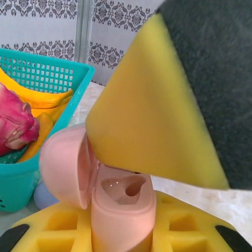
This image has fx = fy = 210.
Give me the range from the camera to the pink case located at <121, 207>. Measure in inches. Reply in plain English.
The distance from the camera to the pink case located at <121, 207> is 2.4 in.
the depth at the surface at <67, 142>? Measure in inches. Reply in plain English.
Looking through the camera, the surface at <67, 142> is about 2.5 in away.
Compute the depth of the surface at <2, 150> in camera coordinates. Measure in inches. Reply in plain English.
Looking through the camera, the surface at <2, 150> is about 11.0 in away.
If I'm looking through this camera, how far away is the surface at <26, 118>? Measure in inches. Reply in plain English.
The estimated depth of the surface at <26, 118> from the camera is 11.0 in.
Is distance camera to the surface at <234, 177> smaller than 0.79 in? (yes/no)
no
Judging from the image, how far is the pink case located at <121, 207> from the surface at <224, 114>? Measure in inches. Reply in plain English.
The surface at <224, 114> lies at a distance from the pink case located at <121, 207> of about 1.6 in.
